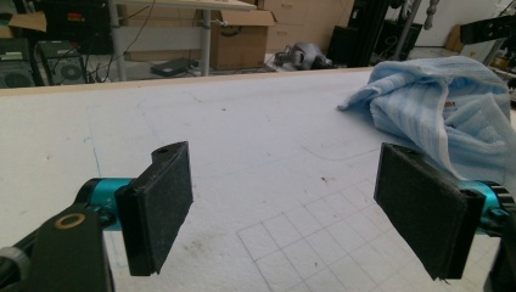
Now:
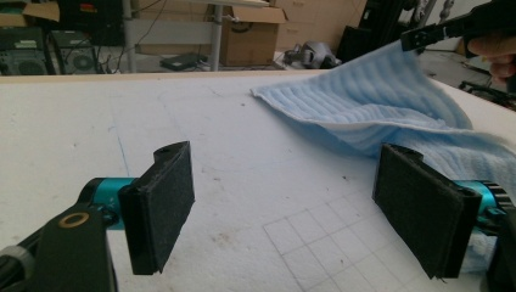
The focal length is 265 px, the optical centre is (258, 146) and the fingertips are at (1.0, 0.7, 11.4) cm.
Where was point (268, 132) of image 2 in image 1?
[248, 136]
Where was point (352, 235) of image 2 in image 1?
[328, 237]
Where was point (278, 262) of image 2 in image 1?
[250, 268]
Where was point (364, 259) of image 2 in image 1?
[339, 261]
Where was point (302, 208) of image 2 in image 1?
[278, 212]
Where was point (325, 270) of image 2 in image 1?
[298, 274]
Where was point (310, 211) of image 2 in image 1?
[287, 214]
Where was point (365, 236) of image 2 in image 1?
[341, 237]
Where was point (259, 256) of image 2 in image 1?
[232, 262]
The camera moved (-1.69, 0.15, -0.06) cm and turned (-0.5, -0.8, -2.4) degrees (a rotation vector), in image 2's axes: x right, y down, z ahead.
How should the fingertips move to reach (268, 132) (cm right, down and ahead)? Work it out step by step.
In image 1: (248, 136)
Lens distortion: small
Corrected for the turn = (248, 136) rotated by (0.5, 0.8, 2.4) degrees = (252, 133)
Shift in x = 252 - 268 = -16 px
Pixels from centre = 252 - 258 = -6 px
Depth = (focal length × move right - pixels from centre × move ahead) / shift = (265 × (-1.69) - (-6) × (-0.06)) / (-16) = (-447.85 - 0.36) / (-16) = -448.21 / (-16) = 28.0 cm
Right of the camera = (x - centre x) × depth / focal length = (268 - 258) × 28.0 / 265 = 1.1 cm
Down from the camera = (y - centre y) × depth / focal length = (132 - 146) × 28.0 / 265 = -1.5 cm
From the fingertips = (right, down, depth) - fingertips = (1.1, -1.5, 28.0) - (1.0, 0.7, 11.4) = (0.1, -2.2, 16.6) cm
Would the fingertips close on that exact spot? no
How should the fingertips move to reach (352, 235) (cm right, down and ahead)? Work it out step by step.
In image 1: (328, 237)
Lens distortion: small
Corrected for the turn = (328, 237) rotated by (0.5, 0.8, 2.4) degrees = (328, 238)
Shift in x = 328 - 352 = -24 px
Pixels from centre = 328 - 258 = 70 px
Depth = (focal length × move right - pixels from centre × move ahead) / shift = (265 × (-1.69) - 70 × (-0.06)) / (-24) = (-447.85 - (-4.2)) / (-24) = -443.65 / (-24) = 18.5 cm
Right of the camera = (x - centre x) × depth / focal length = (352 - 258) × 18.5 / 265 = 6.6 cm
Down from the camera = (y - centre y) × depth / focal length = (235 - 146) × 18.5 / 265 = 6.2 cm
From the fingertips = (right, down, depth) - fingertips = (6.6, 6.2, 18.5) - (1.0, 0.7, 11.4) = (5.6, 5.5, 7.1) cm
Would the fingertips close on that exact spot? no
